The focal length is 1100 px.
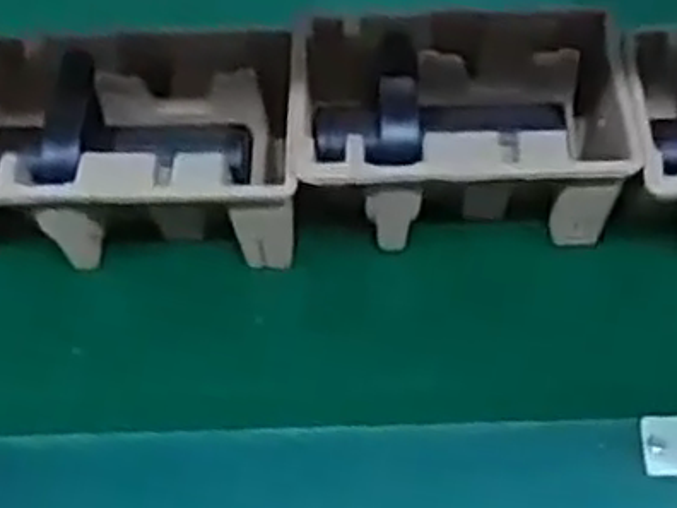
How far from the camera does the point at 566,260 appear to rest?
2.760 feet

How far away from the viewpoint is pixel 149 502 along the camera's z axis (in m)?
0.699

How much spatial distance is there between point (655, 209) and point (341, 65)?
0.245 meters

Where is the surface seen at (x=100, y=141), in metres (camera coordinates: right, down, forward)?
(-0.161, -0.076, 0.759)

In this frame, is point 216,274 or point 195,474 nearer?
point 195,474

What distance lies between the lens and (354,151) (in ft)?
2.310

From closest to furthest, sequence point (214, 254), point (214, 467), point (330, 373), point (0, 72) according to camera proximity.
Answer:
point (214, 467), point (0, 72), point (214, 254), point (330, 373)

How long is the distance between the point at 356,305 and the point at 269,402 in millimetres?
129

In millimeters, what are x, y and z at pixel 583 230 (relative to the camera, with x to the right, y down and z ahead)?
(171, -17, 758)

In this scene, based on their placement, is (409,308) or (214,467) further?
(409,308)

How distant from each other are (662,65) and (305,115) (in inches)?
9.98

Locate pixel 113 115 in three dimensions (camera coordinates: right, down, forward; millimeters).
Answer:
(-152, -94, 761)

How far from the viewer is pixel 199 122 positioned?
0.765 m

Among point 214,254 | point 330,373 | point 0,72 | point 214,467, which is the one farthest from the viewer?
point 330,373

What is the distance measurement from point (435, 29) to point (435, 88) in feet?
0.136

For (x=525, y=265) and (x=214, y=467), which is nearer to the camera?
(x=214, y=467)

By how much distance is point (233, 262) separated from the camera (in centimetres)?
85.6

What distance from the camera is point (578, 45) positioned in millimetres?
764

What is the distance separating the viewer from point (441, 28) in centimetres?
76.2

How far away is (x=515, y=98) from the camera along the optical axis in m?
0.770

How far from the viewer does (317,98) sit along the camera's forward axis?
0.757m

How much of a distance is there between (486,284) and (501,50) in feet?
0.647

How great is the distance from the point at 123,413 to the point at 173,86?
0.308m
